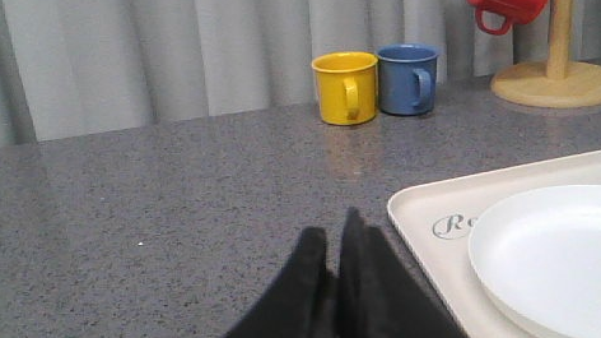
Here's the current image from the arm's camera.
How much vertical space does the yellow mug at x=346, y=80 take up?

6.7 cm

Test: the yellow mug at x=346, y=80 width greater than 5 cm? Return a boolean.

True

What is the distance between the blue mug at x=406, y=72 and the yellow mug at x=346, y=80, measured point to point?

7.1 cm

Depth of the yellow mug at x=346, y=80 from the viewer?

69.5 cm

